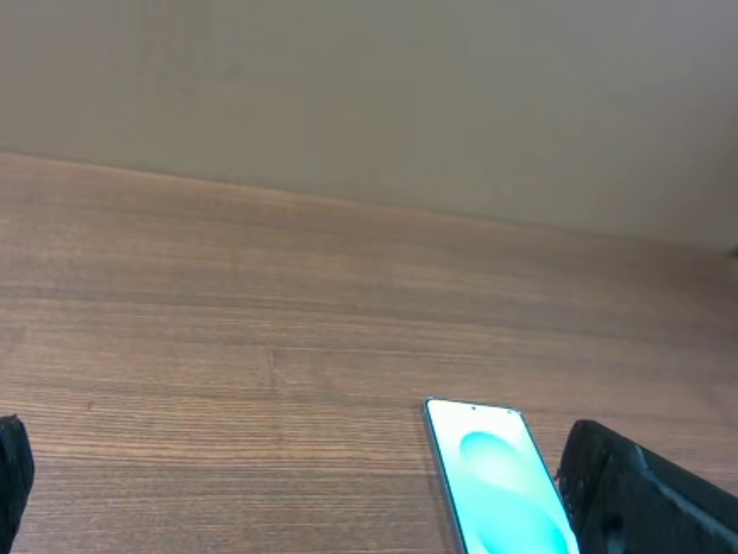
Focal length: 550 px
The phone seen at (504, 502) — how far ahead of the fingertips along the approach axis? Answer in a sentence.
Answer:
The fingertips would draw even with the phone seen at (504, 502) after a forward move of 0.142 m.
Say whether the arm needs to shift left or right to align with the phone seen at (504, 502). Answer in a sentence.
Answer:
Relative to the end effector, the phone seen at (504, 502) falls on the right.
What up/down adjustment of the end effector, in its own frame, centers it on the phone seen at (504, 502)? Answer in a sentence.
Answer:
For the arm to point straight at the phone seen at (504, 502), its up/down shift in the gripper frame is 0.188 m down.
